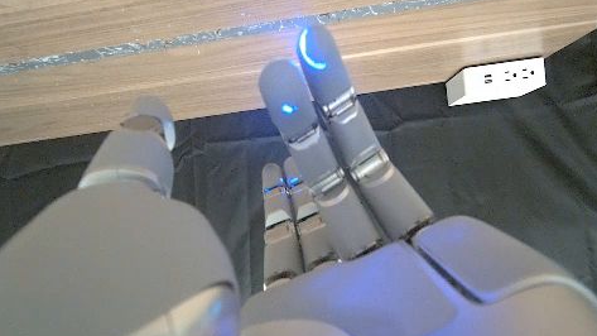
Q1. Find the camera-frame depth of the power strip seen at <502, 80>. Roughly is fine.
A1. It's about 48 centimetres away.

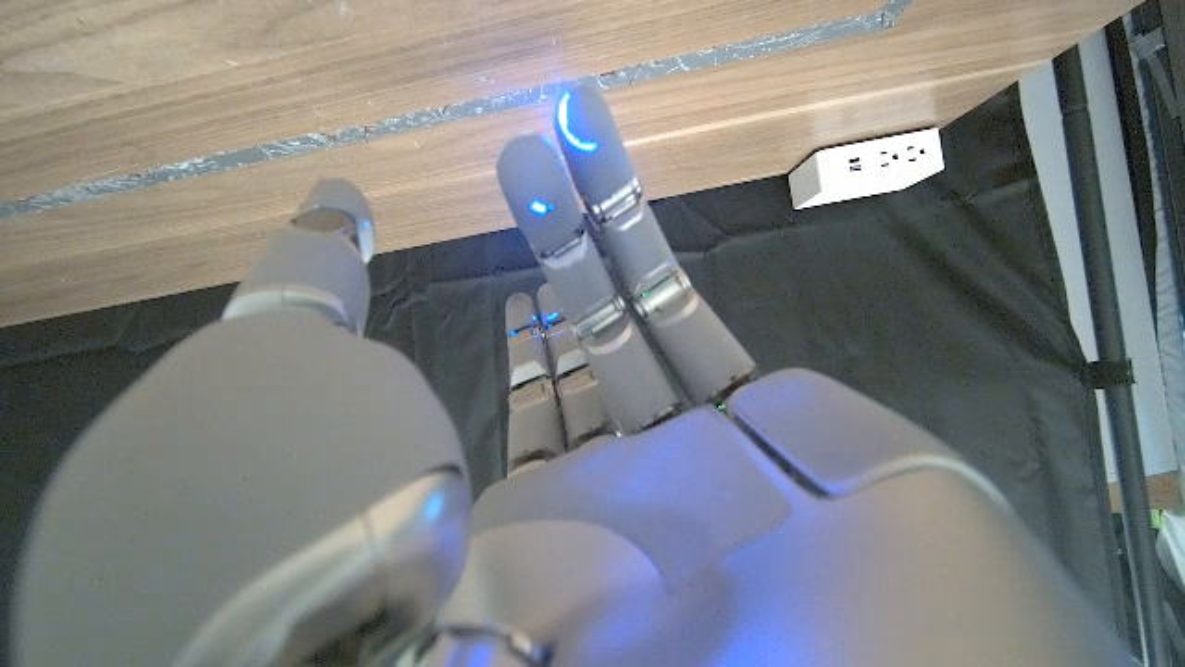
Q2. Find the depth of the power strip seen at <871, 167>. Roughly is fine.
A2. It's about 46 centimetres away.

